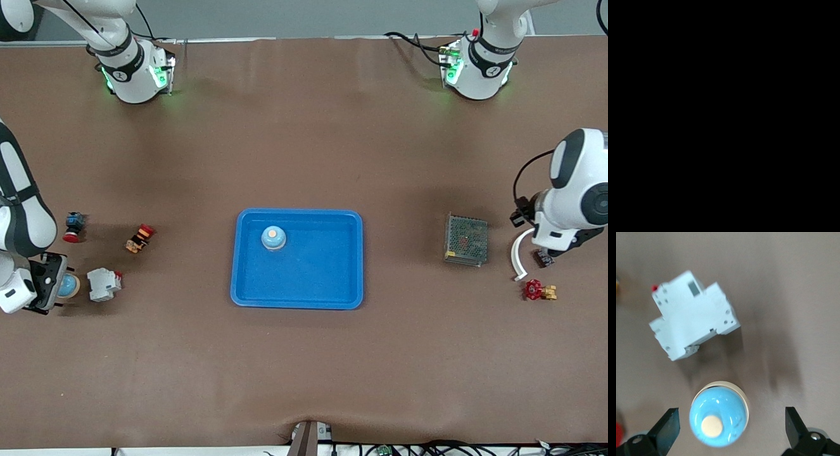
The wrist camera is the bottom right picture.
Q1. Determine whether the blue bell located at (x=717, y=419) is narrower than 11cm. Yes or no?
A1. Yes

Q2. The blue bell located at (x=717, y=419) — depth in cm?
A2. About 16.5cm from the camera.

